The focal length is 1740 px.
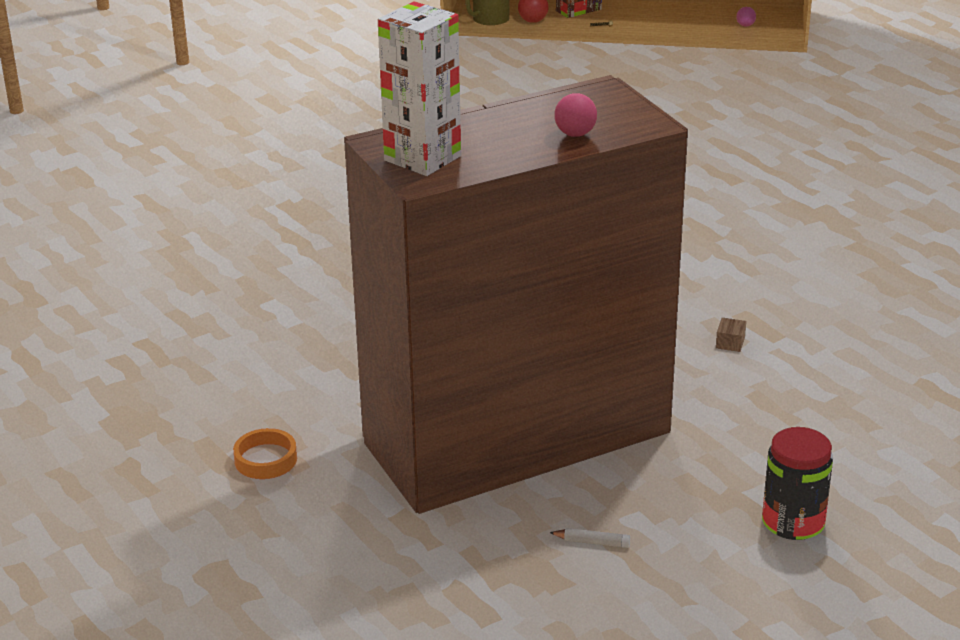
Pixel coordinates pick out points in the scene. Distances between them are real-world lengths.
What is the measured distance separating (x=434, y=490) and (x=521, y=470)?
0.452 ft

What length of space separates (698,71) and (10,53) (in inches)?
55.30

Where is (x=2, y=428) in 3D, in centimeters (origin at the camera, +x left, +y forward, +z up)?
(72.0, 262.3, -16.3)

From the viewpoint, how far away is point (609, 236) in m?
2.35

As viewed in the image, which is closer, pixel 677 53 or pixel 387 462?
pixel 387 462

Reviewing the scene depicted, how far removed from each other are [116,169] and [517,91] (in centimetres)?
83.5

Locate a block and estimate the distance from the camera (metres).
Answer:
(730, 334), 2.757 metres

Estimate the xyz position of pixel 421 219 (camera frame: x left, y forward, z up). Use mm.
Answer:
(74, 2193, 127)

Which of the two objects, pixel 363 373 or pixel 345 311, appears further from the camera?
pixel 345 311

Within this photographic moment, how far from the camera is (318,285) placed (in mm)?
2955

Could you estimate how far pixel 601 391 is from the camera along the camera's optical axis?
2.48m

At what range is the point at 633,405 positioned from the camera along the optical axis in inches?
99.54

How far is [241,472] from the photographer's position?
2.52m

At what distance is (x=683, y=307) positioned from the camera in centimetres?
288.2

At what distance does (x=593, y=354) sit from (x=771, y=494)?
31.3 centimetres

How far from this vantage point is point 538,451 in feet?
8.16

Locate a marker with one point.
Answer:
[593,537]

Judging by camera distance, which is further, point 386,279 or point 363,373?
point 363,373

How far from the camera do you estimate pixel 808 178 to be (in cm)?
325.1
